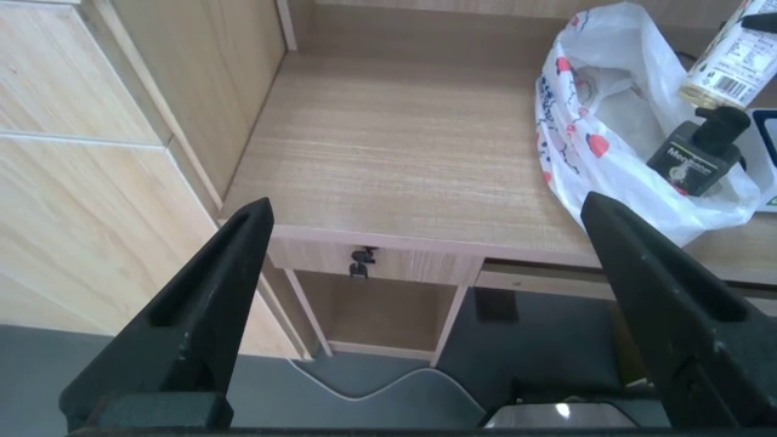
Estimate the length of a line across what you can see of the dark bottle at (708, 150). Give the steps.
Actual size ≈ 6.2 cm
Edge pixels: (681, 124), (728, 170)
Size in pixels = √((728 − 681)² + (170 − 124)²) = 66 px
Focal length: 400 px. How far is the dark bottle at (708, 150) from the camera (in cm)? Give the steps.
Distance from the camera = focal length × actual size / size in pixels = 400 × 6.2 / 66 = 37.6 cm
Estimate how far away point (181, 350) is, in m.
0.075
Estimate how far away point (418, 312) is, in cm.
100.6
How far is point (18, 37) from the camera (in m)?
0.276
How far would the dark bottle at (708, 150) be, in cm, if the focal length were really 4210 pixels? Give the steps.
Distance from the camera = focal length × actual size / size in pixels = 4210 × 6.2 / 66 = 395.5 cm
